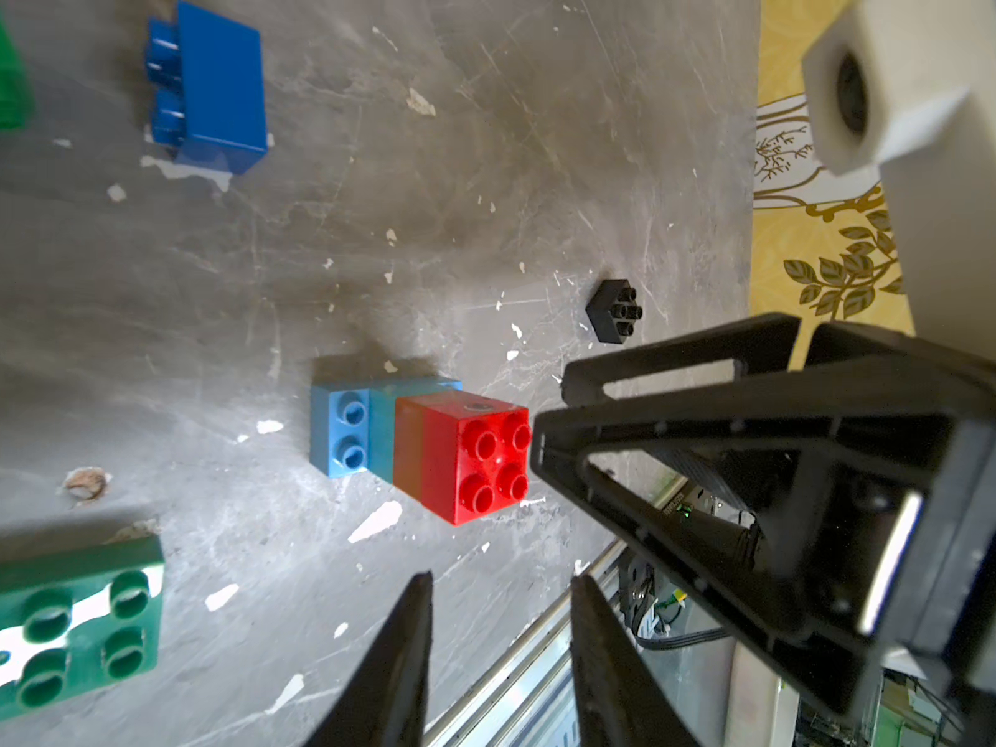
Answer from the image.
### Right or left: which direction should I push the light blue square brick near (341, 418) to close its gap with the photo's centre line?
right

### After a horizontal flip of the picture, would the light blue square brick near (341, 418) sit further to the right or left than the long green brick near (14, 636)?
left

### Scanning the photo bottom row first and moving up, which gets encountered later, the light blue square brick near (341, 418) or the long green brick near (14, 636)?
the light blue square brick

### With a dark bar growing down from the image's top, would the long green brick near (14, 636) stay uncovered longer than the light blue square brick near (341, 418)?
yes

